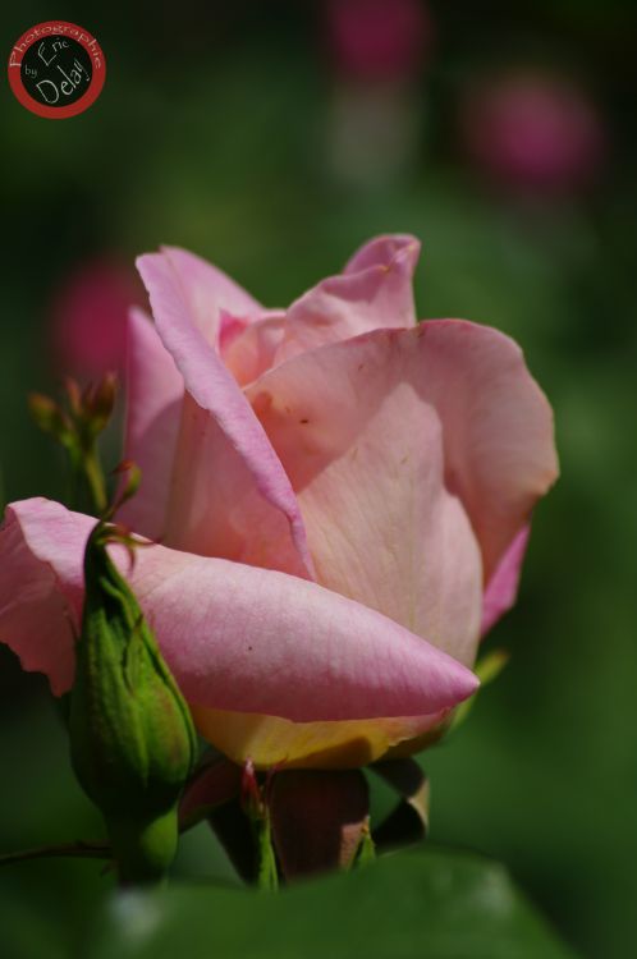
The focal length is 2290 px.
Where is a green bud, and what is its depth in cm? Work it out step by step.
Location: (127, 720)
Endpoints: (99, 523), (150, 879)
Apparent span = √((150 - 99)² + (879 - 523)²) = 360 px
Real span ≈ 4.1 cm
Distance = focal length · real span / apparent span = 2290 · 4.1 / 360 = 26.1 cm
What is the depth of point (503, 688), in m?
0.658
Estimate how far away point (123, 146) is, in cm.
97.0
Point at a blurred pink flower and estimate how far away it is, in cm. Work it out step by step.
Location: (534, 132)
Endpoints: (462, 106), (603, 156)
Apparent span = √((603 - 462)² + (156 - 106)²) = 150 px
Real span ≈ 5.9 cm
Distance = focal length · real span / apparent span = 2290 · 5.9 / 150 = 90.1 cm
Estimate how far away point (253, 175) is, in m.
1.001
